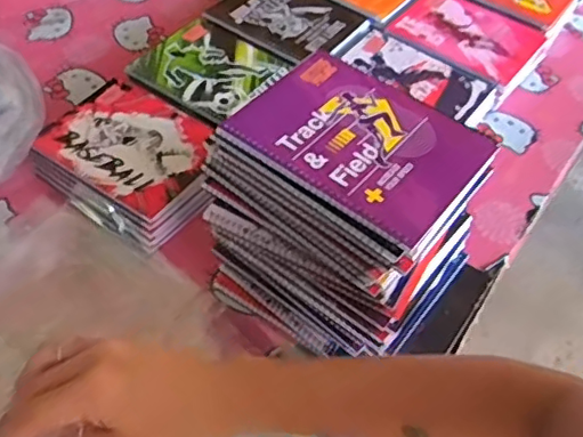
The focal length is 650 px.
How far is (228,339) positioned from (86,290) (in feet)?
0.667

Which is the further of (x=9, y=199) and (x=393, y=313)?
(x=9, y=199)

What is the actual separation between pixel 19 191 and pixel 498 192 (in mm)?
604

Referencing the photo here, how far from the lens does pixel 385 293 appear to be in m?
0.569

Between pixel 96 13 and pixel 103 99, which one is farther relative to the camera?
pixel 96 13

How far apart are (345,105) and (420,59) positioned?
1.281ft

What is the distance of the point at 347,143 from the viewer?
1.828 feet

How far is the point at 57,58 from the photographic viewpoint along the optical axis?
37.64 inches

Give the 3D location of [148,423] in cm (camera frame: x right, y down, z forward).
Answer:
(-8.2, 11.8, 38.0)

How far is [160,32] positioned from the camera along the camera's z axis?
1.018 meters

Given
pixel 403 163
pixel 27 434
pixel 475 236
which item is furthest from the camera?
pixel 475 236

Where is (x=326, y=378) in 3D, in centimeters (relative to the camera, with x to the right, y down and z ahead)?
(2.2, 10.0, 41.2)

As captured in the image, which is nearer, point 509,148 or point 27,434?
point 27,434

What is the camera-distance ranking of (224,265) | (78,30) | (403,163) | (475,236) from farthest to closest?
1. (78,30)
2. (475,236)
3. (224,265)
4. (403,163)

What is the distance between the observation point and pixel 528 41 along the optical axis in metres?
1.003

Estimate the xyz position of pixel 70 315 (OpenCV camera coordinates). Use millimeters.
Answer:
(-278, 121, 826)

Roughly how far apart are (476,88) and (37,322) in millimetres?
665

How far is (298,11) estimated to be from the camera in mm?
976

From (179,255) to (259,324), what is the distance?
123 millimetres

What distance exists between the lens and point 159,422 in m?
0.381

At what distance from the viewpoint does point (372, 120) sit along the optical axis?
1.889 ft

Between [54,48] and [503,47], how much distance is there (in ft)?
2.232

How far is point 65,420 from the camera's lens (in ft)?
1.229
